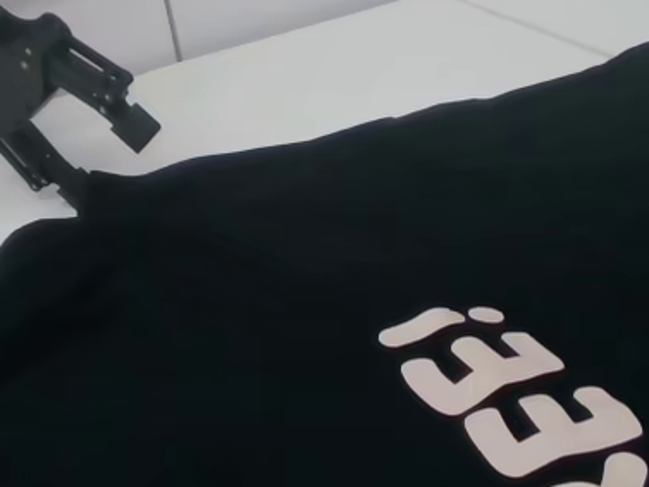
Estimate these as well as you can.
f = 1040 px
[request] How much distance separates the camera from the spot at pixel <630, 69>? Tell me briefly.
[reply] Measured from the camera, the spot at pixel <630, 69> is 59.8 cm away.
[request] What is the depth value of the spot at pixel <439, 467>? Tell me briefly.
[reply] The depth of the spot at pixel <439, 467> is 33.8 cm.
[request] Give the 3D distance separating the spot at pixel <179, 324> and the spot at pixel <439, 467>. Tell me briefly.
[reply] Straight-line distance, the spot at pixel <179, 324> to the spot at pixel <439, 467>: 13.6 cm.
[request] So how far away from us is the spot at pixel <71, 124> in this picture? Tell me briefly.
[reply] In this image, the depth of the spot at pixel <71, 124> is roughly 65.9 cm.
